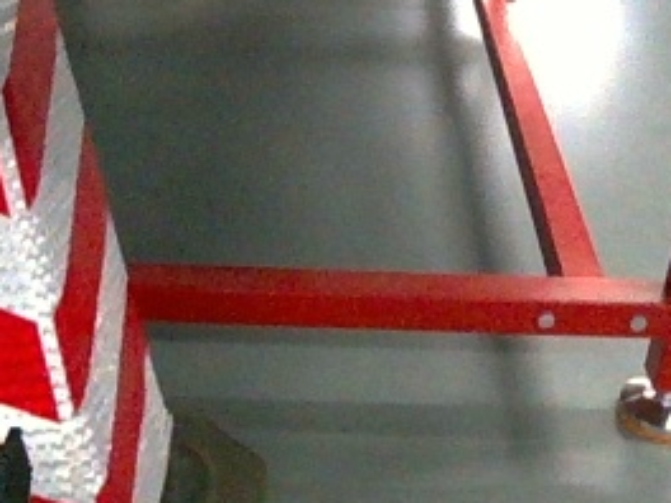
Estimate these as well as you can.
- estimated 3D distance, point (494, 478) to point (540, 501): 4 cm
- point (494, 478) depth from viewpoint: 89 cm
- point (507, 440) camera depth: 94 cm
- measured distance point (108, 476) to point (438, 87): 111 cm
